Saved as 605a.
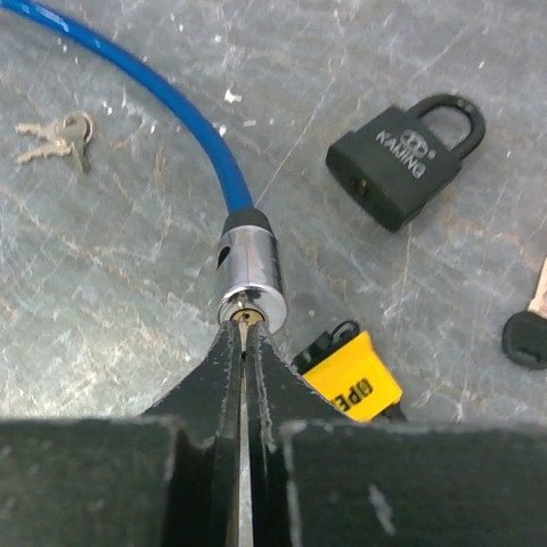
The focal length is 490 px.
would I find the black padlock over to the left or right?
right

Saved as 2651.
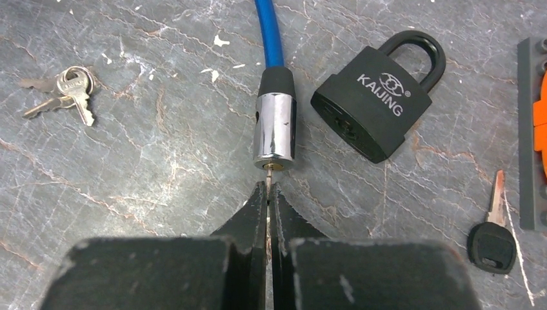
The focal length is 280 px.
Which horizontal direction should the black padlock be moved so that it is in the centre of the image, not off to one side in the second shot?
left

